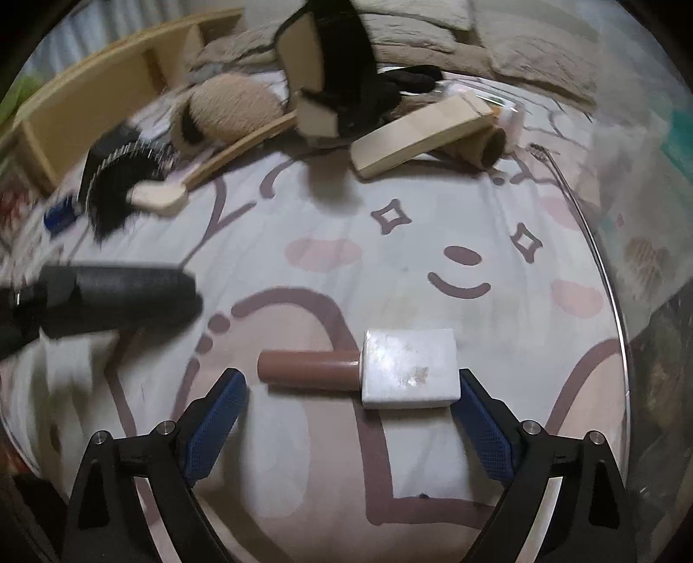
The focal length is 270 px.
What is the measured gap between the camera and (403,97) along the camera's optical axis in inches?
8.31

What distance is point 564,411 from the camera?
92mm

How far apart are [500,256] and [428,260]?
0.161 ft

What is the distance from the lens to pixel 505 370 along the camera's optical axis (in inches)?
4.32

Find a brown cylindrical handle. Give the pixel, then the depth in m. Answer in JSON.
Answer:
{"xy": [312, 370], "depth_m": 0.107}

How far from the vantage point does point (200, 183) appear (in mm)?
235

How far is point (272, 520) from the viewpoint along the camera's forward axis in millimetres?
81

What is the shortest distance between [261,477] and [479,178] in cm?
25.4

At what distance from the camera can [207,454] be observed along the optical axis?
0.067 m

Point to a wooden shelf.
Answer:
[87,100]

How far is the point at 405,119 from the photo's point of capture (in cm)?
17.7

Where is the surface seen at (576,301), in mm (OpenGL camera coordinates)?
(142, -2, -123)

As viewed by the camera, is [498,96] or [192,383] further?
[498,96]

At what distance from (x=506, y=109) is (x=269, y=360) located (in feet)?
0.957

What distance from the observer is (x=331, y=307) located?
13.7 centimetres

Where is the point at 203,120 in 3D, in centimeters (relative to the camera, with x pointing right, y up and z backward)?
(-15.9, 19.4, -21.2)

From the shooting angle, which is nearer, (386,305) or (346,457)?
(346,457)

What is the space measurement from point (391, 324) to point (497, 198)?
140 mm

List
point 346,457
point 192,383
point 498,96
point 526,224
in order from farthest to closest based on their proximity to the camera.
point 498,96 > point 526,224 > point 192,383 > point 346,457

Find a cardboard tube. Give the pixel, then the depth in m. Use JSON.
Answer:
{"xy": [485, 147], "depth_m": 0.176}
